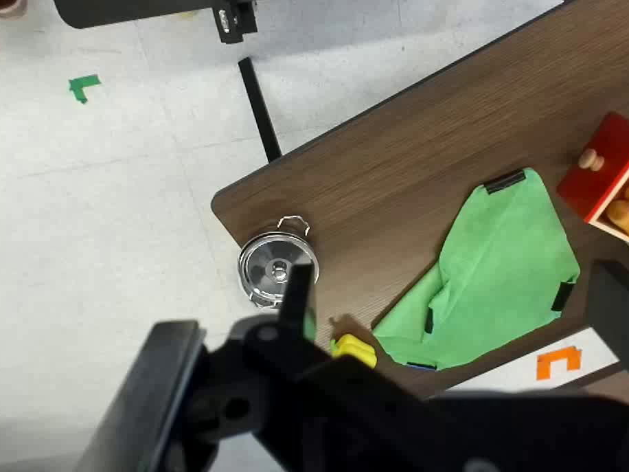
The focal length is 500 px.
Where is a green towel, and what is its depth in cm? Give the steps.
Pixel: (486, 292)
Opposite edges: (381, 319), (563, 230)
Size in the image = √((563 - 381)² + (319 - 230)²) = 203 px
True size ≈ 29.0 cm
Distance = focal length · true size / size in the image = 500 · 29.0 / 203 = 71.4 cm
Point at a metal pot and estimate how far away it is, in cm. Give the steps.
Pixel: (278, 249)
Opposite edges: (242, 286), (309, 243)
Size in the image = √((309 - 242)² + (286 - 243)²) = 80 px
True size ≈ 10.5 cm
Distance = focal length · true size / size in the image = 500 · 10.5 / 80 = 65.6 cm
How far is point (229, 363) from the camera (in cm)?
11.2
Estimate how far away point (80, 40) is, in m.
1.245
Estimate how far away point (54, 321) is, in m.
1.639
